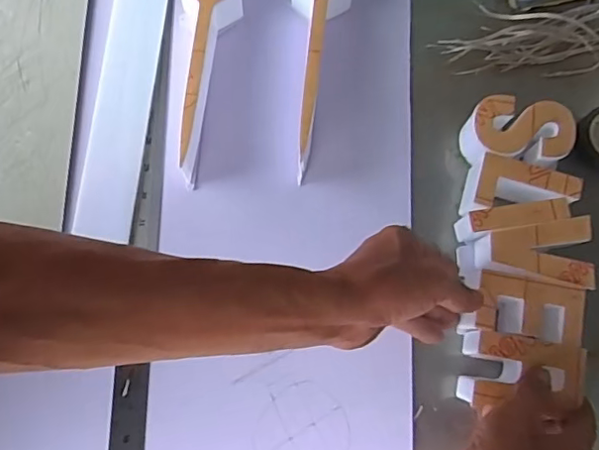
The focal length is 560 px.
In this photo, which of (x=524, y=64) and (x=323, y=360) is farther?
(x=524, y=64)

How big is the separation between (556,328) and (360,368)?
0.156 metres

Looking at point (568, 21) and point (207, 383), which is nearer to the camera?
point (207, 383)

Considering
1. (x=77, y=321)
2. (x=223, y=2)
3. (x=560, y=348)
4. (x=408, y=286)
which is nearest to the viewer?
(x=77, y=321)

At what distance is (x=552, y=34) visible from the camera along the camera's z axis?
21.03 inches

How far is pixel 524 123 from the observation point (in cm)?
47.7

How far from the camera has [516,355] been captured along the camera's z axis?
42.9cm

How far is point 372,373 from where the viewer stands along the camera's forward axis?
45.9cm

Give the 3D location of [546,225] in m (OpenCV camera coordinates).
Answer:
(0.200, 0.000, 0.456)

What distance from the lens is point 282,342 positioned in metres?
0.352

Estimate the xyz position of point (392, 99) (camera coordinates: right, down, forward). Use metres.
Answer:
(0.085, -0.115, 0.515)

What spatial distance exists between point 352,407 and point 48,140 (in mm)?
355

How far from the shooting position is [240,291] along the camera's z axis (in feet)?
1.088

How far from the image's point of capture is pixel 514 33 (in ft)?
1.719

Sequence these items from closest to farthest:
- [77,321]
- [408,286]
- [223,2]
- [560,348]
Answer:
1. [77,321]
2. [408,286]
3. [560,348]
4. [223,2]

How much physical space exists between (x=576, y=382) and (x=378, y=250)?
0.194 metres

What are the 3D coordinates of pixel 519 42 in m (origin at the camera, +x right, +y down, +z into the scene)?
(0.206, -0.171, 0.526)

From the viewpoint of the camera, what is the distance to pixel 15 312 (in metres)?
0.283

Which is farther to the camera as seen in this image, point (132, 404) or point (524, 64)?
point (524, 64)

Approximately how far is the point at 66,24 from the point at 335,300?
0.392m

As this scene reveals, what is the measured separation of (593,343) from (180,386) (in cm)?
35.0

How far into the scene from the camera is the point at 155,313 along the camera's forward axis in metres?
0.315

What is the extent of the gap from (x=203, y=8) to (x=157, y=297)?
11.37 inches
